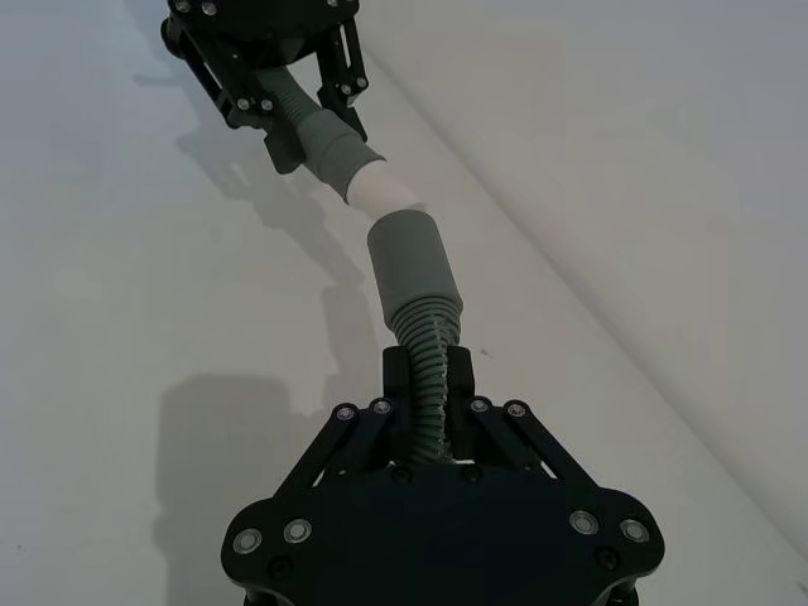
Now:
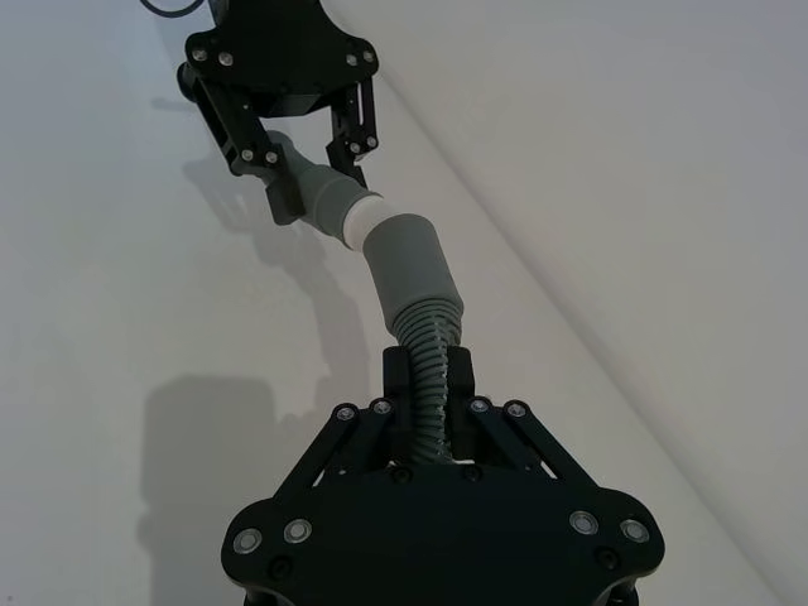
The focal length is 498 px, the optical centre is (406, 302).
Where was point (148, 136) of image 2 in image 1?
[141, 112]
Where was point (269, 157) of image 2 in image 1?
[264, 104]
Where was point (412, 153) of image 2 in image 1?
[407, 119]
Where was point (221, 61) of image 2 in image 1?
[205, 10]
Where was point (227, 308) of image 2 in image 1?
[234, 275]
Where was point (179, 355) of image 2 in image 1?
[190, 321]
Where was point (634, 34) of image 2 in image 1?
out of view
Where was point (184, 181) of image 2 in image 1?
[181, 153]
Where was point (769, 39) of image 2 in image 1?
out of view
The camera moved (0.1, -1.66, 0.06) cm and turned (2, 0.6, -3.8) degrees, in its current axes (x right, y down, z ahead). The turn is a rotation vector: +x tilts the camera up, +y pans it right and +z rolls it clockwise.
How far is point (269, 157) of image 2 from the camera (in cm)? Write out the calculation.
In image 1: (264, 104)
Lens distortion: small
With the camera's turn undone = (264, 104) rotated by (-2, -0.6, 3.8) degrees = (273, 114)
Parallax in y = 114 - 157 = -43 px
Pixels from centre = 114 - 302 = -188 px
Depth = (focal length * move down - pixels from centre * move ahead) / parallax = (498 * (-1.66) - (-188) * 0.06) / (-43) = (-826.68 - (-11.28)) / (-43) = -815.4 / (-43) = 19.0 cm
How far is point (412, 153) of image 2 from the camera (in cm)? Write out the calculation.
In image 1: (407, 119)
Lens distortion: small
With the camera's turn undone = (407, 119) rotated by (-2, -0.6, 3.8) degrees = (413, 139)
Parallax in y = 139 - 153 = -14 px
Pixels from centre = 139 - 302 = -163 px
Depth = (focal length * move down - pixels from centre * move ahead) / parallax = (498 * (-1.66) - (-163) * 0.06) / (-14) = (-826.68 - (-9.78)) / (-14) = -816.9 / (-14) = 58.4 cm
